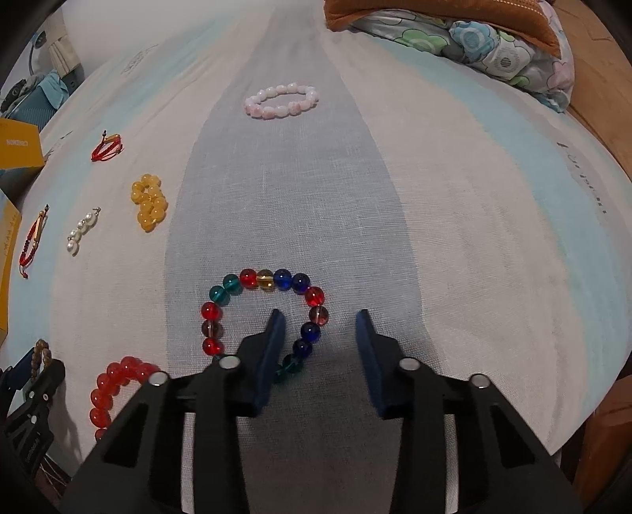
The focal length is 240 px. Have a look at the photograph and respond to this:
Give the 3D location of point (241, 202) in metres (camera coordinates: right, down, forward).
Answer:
(-0.051, -0.035, 0.145)

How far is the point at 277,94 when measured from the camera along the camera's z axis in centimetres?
21.5

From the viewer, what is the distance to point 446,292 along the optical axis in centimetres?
12.0

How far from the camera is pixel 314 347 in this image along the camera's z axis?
0.108 metres

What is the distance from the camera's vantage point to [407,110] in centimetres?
20.7

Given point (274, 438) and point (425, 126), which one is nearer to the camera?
point (274, 438)

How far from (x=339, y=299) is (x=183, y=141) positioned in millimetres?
196

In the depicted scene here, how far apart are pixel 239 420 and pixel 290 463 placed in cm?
3.2

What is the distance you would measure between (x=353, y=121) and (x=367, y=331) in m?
0.177

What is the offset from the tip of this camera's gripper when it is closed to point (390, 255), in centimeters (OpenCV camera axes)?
(3.6, -3.8, 0.0)

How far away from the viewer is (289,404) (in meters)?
0.096

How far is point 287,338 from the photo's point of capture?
11.0 cm

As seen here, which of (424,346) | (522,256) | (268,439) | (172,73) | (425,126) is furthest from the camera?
(172,73)

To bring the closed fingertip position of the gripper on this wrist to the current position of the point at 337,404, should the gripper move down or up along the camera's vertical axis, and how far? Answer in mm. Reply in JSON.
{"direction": "down", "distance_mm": 30}

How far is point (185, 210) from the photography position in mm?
142

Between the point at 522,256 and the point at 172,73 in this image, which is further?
the point at 172,73

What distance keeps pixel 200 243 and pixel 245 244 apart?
0.029 m

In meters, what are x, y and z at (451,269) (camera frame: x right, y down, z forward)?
(0.074, 0.007, 0.126)

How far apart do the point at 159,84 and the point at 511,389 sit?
632mm

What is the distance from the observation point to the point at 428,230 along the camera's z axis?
13.7cm

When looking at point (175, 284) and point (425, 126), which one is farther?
point (425, 126)

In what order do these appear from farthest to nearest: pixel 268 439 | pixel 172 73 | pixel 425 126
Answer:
pixel 172 73, pixel 425 126, pixel 268 439

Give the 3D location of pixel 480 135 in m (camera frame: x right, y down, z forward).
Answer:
(0.170, -0.131, 0.196)

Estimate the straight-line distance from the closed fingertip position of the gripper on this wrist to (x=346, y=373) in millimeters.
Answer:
33

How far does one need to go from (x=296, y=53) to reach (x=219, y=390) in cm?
49.3

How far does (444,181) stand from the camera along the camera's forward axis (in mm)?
158

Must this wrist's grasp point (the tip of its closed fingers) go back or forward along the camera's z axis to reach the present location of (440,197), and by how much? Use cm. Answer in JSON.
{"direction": "forward", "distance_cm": 2.1}
